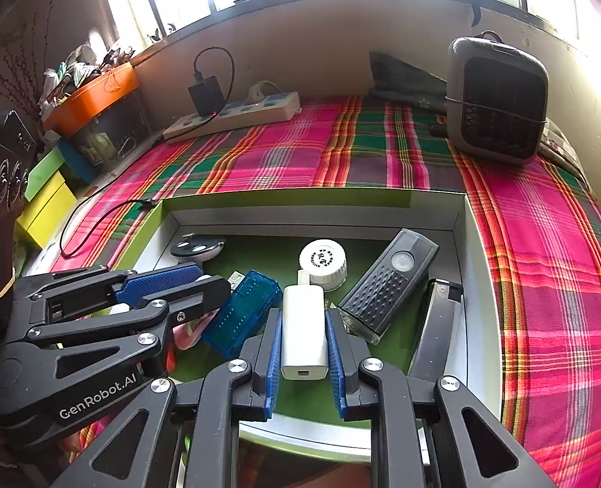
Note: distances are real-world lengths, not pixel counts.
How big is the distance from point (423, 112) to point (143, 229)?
1.245ft

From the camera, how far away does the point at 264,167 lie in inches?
10.23

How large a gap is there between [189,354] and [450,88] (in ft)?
1.048

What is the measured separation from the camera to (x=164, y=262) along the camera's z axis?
0.642 feet

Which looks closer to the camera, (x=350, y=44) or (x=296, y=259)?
(x=296, y=259)

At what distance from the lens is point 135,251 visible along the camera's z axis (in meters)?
0.173

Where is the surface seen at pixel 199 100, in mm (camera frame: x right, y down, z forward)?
(-172, -247, 360)

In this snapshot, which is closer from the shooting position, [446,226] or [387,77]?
[446,226]

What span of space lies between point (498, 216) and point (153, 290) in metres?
0.253

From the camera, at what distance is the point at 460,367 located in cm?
10.2

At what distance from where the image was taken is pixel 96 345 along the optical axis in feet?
0.216

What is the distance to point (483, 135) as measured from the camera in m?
0.190

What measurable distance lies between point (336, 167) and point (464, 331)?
0.181 meters

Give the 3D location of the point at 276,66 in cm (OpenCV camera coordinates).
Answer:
(-4.4, -31.9, 37.1)

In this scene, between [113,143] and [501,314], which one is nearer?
[501,314]

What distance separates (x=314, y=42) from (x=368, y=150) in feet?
0.830

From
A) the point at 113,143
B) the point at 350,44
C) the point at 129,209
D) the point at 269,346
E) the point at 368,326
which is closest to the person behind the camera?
the point at 269,346

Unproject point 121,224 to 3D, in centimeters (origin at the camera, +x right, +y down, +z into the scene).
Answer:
(-22.6, -2.7, 26.2)

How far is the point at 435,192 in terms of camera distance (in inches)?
5.46

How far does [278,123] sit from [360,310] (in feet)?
1.029

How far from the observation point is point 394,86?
0.328m

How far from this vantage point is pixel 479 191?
18.1cm

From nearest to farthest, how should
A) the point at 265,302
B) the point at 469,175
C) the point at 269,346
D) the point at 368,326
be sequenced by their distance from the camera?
the point at 269,346, the point at 368,326, the point at 265,302, the point at 469,175
